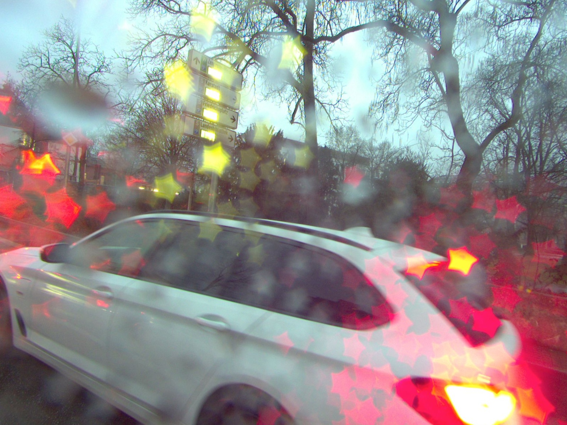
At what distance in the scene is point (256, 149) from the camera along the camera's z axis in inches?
1214

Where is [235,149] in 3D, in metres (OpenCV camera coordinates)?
(-1.44, -1.82, 10.64)

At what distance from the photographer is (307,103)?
1802 mm

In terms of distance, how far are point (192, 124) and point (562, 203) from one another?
28.6 m

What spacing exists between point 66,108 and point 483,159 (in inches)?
613

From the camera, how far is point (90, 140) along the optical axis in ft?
48.5

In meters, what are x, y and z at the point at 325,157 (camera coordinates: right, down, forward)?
(5.01, -6.20, 41.18)

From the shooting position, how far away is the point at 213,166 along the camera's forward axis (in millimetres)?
32300

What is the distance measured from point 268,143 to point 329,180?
10.5 meters

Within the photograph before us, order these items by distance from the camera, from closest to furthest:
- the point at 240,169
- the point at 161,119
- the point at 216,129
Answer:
the point at 161,119 < the point at 216,129 < the point at 240,169

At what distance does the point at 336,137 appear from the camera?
1871mm

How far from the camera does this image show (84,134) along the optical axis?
1813cm

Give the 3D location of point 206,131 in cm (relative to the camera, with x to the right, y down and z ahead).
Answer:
(-214, -218, 997)

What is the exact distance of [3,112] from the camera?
523 inches

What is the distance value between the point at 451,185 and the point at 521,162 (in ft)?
23.4

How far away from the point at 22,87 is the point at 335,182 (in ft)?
106

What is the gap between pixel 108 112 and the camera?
14908 mm

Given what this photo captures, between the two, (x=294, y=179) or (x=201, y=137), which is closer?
(x=201, y=137)

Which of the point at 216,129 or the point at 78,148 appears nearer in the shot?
the point at 216,129

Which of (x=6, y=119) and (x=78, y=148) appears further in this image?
(x=78, y=148)

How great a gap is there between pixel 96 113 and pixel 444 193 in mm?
13599

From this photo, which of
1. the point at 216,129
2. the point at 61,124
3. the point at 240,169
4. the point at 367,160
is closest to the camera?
the point at 216,129

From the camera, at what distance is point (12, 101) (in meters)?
13.2
